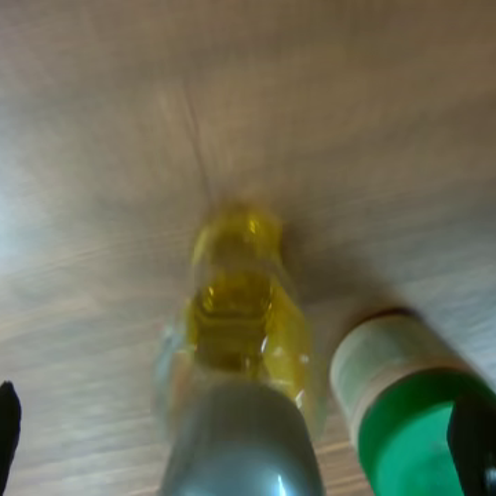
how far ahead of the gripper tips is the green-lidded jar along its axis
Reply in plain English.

The approach-axis offset between the TCP and the green-lidded jar is 7.4 centimeters.

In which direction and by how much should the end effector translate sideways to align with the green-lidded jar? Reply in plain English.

I need to move sideways to line up with the green-lidded jar, and the move is 6.9 centimeters right.

